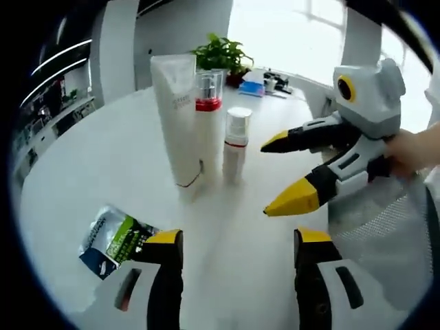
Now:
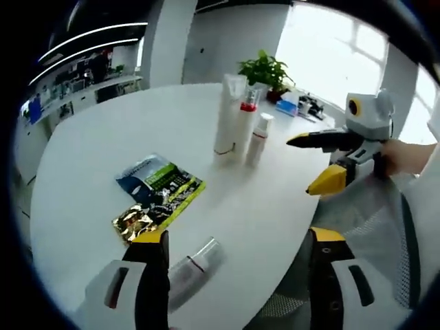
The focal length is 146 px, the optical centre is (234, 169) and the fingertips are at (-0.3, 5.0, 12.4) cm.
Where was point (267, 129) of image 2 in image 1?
[245, 132]
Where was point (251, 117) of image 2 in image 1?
[217, 119]
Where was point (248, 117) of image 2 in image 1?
[212, 120]
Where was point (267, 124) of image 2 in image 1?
[244, 124]
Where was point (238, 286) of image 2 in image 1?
out of view
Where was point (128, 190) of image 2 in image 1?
[96, 271]
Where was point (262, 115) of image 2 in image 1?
[232, 111]
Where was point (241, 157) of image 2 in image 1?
[216, 176]
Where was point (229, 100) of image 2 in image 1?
[171, 100]
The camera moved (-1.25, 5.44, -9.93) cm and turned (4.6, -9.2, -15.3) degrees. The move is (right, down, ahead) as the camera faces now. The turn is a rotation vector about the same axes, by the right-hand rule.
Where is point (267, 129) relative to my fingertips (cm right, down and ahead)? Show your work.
Match in image 1: (245, 132)
Lens distortion: small
With the camera's turn undone = (245, 132) rotated by (-4.6, 9.2, 15.3) degrees = (277, 151)
Parallax in y = 151 − 129 = 22 px
Pixels from centre = 151 − 169 = -18 px
Depth = (focal length × move down − pixels from centre × move ahead) / parallax = (146 × 5.44 − (-18) × (-9.93)) / 22 = (794.24 − 178.74) / 22 = 615.5 / 22 = 28.0 cm
Right of the camera ≈ 6.5 cm
Down from the camera ≈ -8.0 cm
Offset = (right, down, depth) − fingertips = (6.5, -8.0, 28.0) − (-0.3, 5.0, 12.4) = (6.8, -13.0, 15.6) cm
Would the fingertips close on that exact spot? no
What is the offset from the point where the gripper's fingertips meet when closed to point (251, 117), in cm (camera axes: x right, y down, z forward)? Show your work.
Match in image 1: (217, 119)
Lens distortion: small
With the camera's turn undone = (217, 119) rotated by (-4.6, 9.2, 15.3) degrees = (252, 132)
Parallax in y = 132 − 117 = 15 px
Pixels from centre = 132 − 169 = -37 px
Depth = (focal length × move down − pixels from centre × move ahead) / parallax = (146 × 5.44 − (-37) × (-9.93)) / 15 = (794.24 − 367.41) / 15 = 426.83 / 15 = 28.5 cm
Right of the camera ≈ 3.6 cm
Down from the camera ≈ -10.6 cm
Offset = (right, down, depth) − fingertips = (3.6, -10.6, 28.5) − (-0.3, 5.0, 12.4) = (3.9, -15.6, 16.1) cm
Would the fingertips close on that exact spot? no
